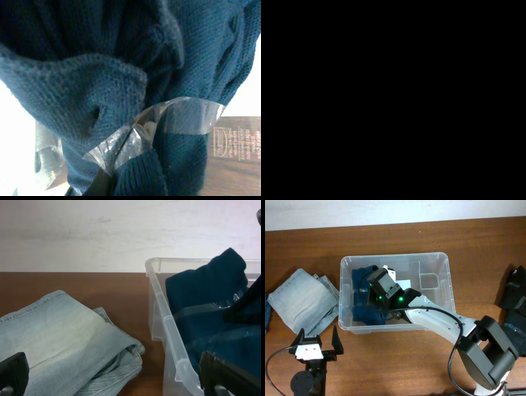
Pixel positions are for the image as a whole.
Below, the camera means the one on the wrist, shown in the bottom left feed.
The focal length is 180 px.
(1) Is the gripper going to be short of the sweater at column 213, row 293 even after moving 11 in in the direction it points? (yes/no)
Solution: no
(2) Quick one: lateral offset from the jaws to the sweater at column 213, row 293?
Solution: 14.0 cm right
